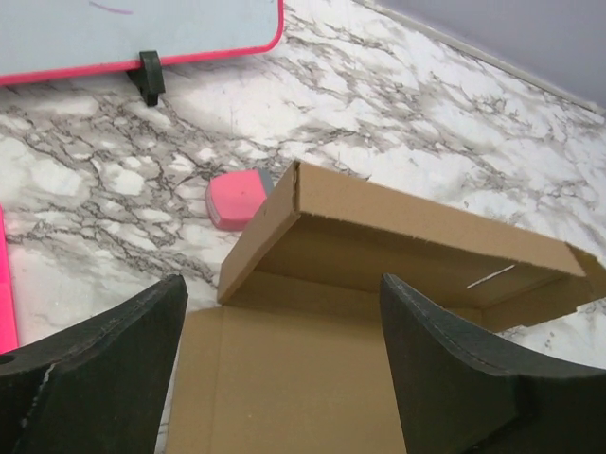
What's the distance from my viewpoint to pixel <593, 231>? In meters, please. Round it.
0.57

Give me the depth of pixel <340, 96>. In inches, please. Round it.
18

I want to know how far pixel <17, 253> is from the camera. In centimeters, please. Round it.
24

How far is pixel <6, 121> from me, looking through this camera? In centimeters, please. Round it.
27

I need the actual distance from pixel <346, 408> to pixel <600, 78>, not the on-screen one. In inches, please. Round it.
31

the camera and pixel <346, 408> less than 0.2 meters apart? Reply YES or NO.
NO

